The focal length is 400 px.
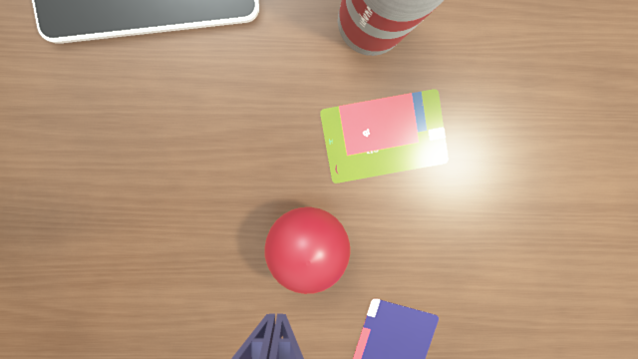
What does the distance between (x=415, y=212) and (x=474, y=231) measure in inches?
1.86

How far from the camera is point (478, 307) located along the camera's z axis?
308 mm

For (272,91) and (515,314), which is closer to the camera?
(272,91)

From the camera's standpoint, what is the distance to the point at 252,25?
27.8 cm

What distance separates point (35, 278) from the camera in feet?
0.956

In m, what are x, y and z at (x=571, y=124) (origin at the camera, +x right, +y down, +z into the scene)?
(0.185, -0.041, 0.295)

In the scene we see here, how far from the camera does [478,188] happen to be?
298 millimetres

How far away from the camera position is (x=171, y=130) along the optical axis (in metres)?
0.283

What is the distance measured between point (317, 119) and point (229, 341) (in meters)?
0.178

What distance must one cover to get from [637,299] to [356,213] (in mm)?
231

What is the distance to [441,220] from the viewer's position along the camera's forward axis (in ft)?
0.981

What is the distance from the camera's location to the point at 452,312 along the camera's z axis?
0.308 m

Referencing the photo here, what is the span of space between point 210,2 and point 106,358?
26.8cm

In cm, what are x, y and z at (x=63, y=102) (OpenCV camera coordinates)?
(-17.7, -5.3, 27.8)

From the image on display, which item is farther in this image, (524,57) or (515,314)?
(515,314)

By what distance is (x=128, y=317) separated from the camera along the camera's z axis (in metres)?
0.297
